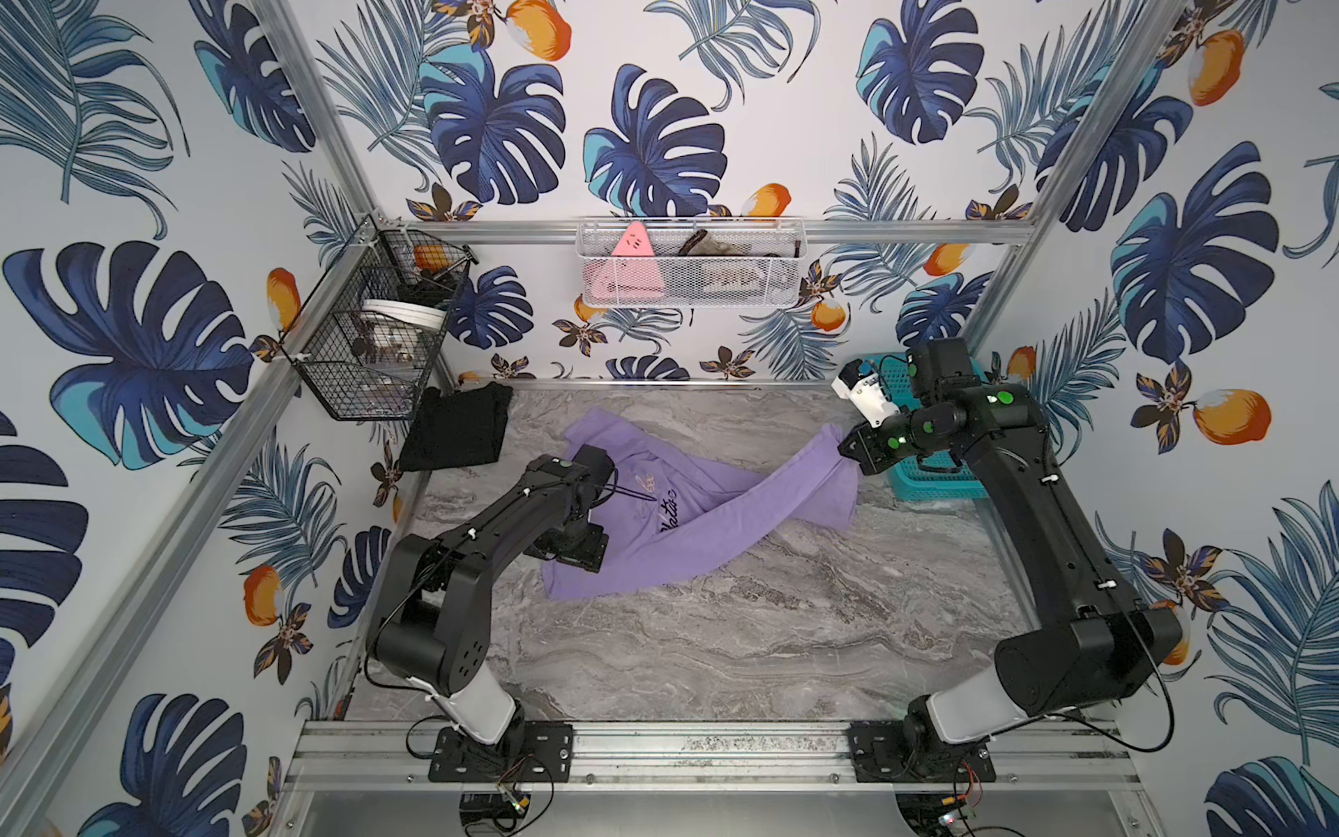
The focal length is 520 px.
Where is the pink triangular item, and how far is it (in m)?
(632, 273), 0.883 m
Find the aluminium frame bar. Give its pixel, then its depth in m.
(703, 231), 0.916 m
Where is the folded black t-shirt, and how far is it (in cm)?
(459, 427), 109.6 cm
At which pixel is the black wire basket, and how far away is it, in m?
(365, 346), 0.945 m
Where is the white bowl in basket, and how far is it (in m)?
(414, 317), 0.813 m
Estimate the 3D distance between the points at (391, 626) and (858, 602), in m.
0.74
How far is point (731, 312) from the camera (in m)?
1.13
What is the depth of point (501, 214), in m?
0.94
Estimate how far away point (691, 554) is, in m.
0.93
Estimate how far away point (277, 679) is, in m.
0.73
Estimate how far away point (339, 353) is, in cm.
80.5
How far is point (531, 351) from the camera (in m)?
1.21
